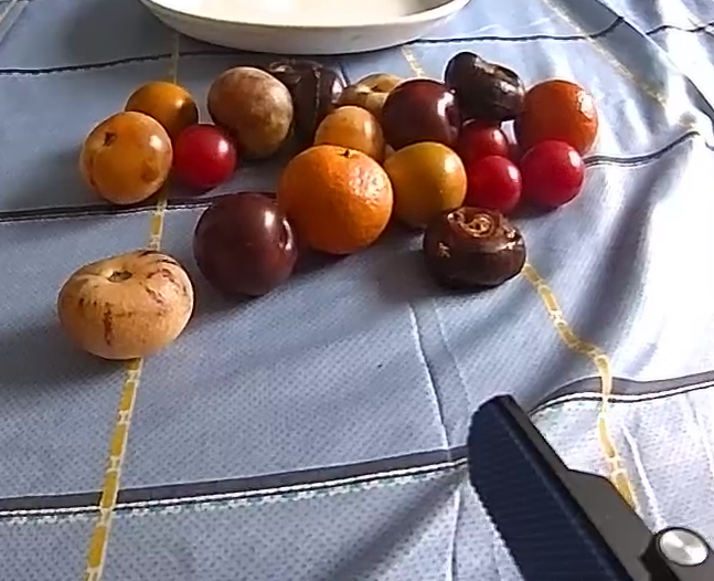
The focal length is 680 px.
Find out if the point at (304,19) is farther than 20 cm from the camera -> Yes
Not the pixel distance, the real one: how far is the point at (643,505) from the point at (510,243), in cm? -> 11.8 cm
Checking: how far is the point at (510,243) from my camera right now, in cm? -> 26.3 cm
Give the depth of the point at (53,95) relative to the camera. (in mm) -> 377 mm
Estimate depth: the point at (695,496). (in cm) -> 18.4 cm
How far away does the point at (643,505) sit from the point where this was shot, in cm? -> 18.0 cm
